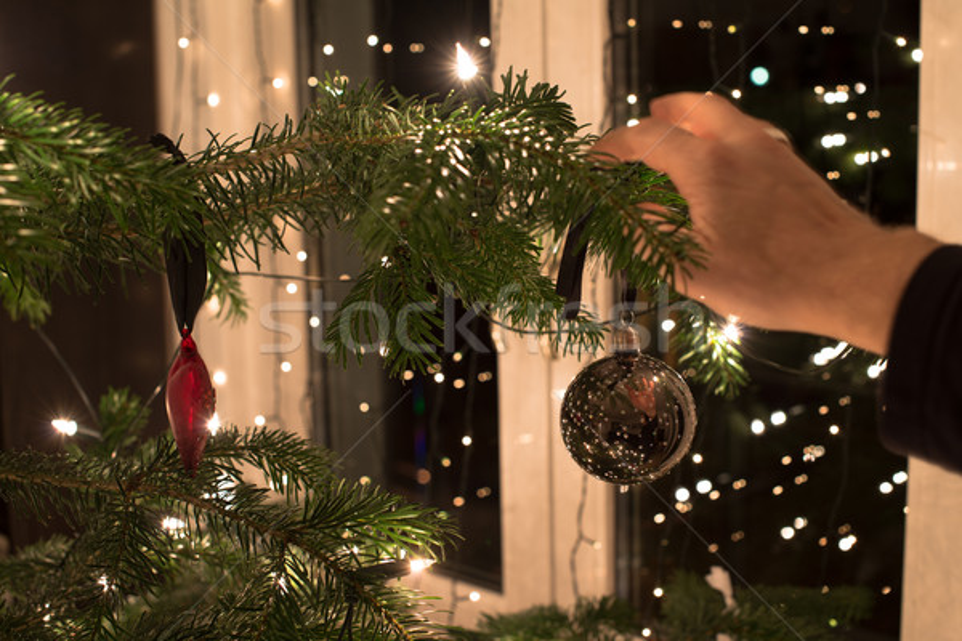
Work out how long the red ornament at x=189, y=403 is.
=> roughly 7.7 cm
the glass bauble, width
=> roughly 7.1 cm
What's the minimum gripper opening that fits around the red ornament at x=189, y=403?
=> roughly 2.4 cm
